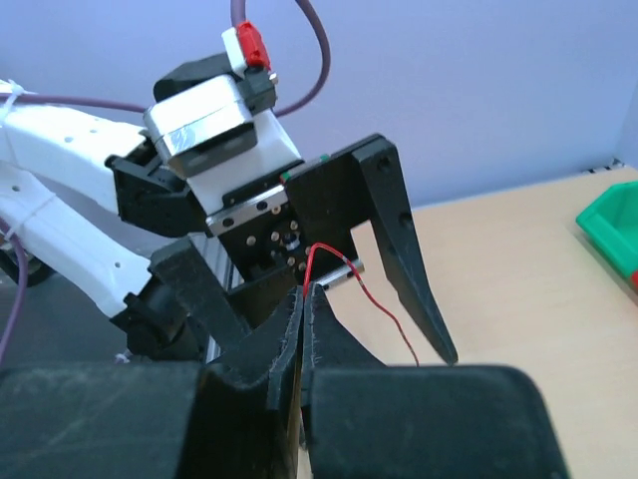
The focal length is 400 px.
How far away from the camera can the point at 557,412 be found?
0.403m

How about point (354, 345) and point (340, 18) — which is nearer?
point (354, 345)

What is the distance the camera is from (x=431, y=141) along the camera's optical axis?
2.284 ft

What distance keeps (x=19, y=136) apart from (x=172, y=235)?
0.142m

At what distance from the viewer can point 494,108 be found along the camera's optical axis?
670 millimetres

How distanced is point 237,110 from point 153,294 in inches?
13.45

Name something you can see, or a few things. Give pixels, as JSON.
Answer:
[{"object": "thin red cable", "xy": [348, 262]}]

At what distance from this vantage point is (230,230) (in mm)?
220

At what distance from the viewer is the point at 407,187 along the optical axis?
29.54 inches

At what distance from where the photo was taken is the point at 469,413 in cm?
3.1

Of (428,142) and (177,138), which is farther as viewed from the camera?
(428,142)

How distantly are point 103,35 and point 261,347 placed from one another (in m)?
0.625

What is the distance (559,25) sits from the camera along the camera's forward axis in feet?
1.962

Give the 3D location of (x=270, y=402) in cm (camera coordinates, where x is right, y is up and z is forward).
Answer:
(-0.6, -2.0, 4.9)

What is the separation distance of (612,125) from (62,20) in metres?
0.907

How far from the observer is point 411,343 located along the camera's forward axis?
498mm

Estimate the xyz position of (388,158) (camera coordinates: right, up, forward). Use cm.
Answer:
(3.5, 4.3, 20.4)

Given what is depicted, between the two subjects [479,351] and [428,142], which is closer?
[479,351]
